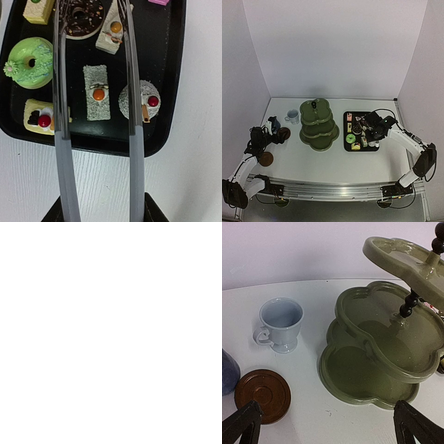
**Question:** I need to know whether the tray at 167,46 is less than 400 mm from the hand's fingertips.
**Answer:** Yes.

**Question:** How far is the chocolate doughnut at 80,13 displaced sideways from the gripper fingers?
**Answer:** 30 mm left.

**Question:** Give me the depth of the chocolate doughnut at 80,13.
**Answer:** 207 mm.

